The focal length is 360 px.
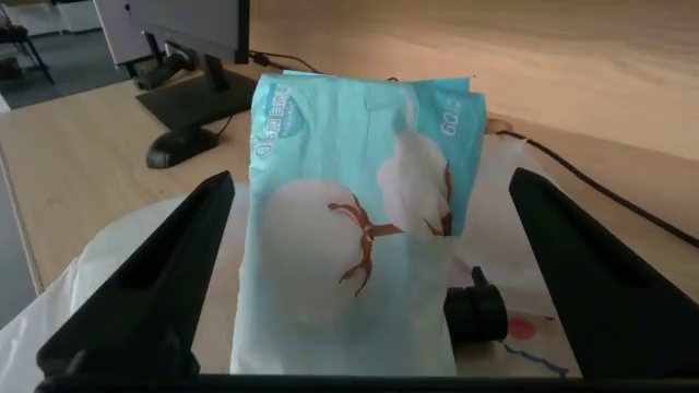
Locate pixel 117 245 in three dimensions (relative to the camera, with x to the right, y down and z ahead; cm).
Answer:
(-18.0, 3.5, 27.6)

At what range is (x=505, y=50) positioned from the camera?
14.94 inches

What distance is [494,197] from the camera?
309 millimetres

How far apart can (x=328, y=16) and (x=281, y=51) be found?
0.563 feet

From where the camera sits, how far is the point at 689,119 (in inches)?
11.85

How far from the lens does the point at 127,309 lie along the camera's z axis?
70 mm

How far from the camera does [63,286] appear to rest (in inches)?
9.81

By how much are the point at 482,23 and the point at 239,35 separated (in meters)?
0.261

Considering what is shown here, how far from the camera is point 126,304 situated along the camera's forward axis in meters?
0.071

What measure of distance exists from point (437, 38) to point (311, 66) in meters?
0.275

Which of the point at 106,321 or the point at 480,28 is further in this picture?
the point at 480,28

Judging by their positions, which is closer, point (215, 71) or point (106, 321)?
point (106, 321)

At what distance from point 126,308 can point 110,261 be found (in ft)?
0.771

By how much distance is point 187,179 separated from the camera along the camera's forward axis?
35.5 cm

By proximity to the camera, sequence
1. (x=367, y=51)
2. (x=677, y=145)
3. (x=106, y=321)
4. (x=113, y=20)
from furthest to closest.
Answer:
(x=113, y=20) > (x=367, y=51) > (x=677, y=145) > (x=106, y=321)

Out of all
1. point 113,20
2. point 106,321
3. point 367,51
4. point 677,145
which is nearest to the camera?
point 106,321

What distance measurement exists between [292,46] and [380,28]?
228 millimetres

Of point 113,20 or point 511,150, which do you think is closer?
point 511,150

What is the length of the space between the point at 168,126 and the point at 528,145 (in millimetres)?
431

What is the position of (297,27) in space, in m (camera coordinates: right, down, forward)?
(-0.088, -0.297, 0.608)

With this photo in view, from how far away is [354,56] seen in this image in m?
0.544

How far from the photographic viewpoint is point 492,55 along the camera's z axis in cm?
39.3

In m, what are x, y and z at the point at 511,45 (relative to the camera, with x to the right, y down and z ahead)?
(0.172, -0.164, 0.372)
